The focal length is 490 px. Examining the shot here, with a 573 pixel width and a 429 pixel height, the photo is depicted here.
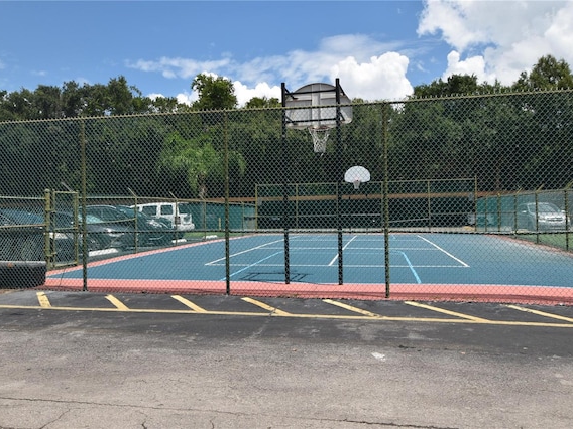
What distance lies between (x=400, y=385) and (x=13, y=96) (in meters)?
72.6

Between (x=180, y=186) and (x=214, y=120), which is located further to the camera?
(x=214, y=120)

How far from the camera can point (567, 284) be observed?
9.43 meters

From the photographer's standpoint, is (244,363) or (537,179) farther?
(537,179)

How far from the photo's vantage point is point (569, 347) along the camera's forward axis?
5.24m

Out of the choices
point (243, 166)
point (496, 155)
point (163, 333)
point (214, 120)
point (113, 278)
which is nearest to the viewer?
point (163, 333)

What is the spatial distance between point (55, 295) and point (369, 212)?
18443mm

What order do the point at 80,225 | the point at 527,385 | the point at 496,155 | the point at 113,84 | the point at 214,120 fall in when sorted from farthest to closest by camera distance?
the point at 113,84 > the point at 214,120 > the point at 496,155 > the point at 80,225 > the point at 527,385

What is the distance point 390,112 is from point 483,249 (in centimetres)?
601

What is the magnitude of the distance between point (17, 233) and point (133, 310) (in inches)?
162

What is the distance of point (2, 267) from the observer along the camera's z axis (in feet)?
30.3

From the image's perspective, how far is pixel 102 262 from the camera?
13658 millimetres

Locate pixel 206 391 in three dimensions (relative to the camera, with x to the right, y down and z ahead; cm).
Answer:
(-68, 149, 415)

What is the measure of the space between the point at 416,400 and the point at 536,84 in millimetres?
51616

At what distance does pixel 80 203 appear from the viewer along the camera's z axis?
47.6 feet

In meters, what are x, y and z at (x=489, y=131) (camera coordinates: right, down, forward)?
(7.29, -2.99, 17.86)

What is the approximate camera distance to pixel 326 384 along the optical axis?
14.1ft

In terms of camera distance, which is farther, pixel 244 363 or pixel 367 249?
pixel 367 249

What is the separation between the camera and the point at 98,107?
66.9 meters

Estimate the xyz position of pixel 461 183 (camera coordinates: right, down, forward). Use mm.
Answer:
(8985, -1582, 25530)

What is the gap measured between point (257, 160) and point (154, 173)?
495cm

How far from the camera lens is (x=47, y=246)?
37.2 ft

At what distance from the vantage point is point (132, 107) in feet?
227
